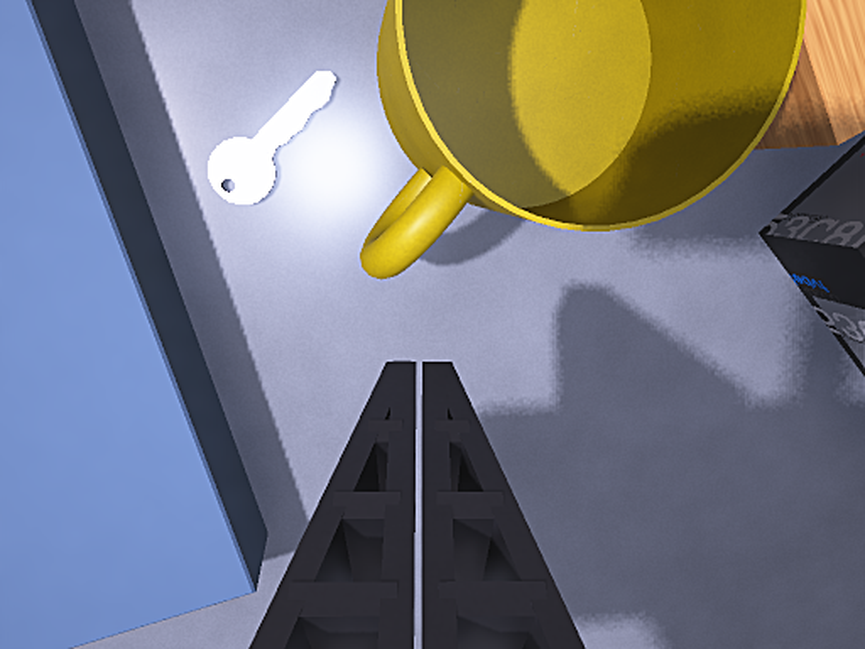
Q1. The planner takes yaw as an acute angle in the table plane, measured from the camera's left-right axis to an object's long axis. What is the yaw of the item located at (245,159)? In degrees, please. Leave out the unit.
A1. 54

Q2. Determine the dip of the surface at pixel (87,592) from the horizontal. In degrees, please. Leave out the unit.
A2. 0

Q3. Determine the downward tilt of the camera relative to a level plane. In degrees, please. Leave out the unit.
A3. 74

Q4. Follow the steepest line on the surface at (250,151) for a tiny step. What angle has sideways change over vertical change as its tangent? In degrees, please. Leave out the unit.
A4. 88

